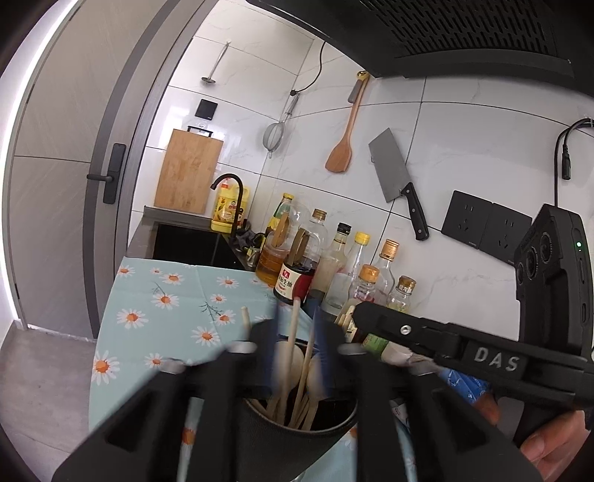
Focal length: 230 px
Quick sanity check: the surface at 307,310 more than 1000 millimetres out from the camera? No.
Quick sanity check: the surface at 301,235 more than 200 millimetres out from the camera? Yes.
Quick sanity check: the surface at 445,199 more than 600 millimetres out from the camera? No.
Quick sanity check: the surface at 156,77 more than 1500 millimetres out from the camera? No.
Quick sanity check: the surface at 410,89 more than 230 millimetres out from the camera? Yes.
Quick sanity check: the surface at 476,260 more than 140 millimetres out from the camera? Yes.
